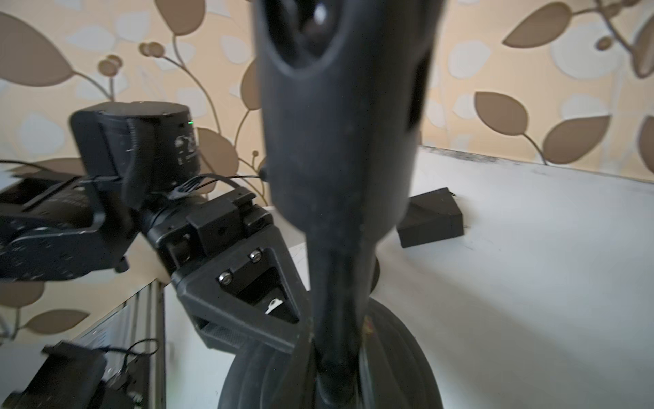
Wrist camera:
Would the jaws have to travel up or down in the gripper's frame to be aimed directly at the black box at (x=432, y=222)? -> Move down.
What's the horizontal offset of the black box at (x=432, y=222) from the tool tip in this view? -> Should be 0.156 m to the right.
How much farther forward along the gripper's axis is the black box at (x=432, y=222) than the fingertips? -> Estimated 0.248 m.
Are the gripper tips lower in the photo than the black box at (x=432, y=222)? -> Yes.
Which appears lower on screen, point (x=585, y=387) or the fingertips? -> Point (x=585, y=387) is lower in the image.
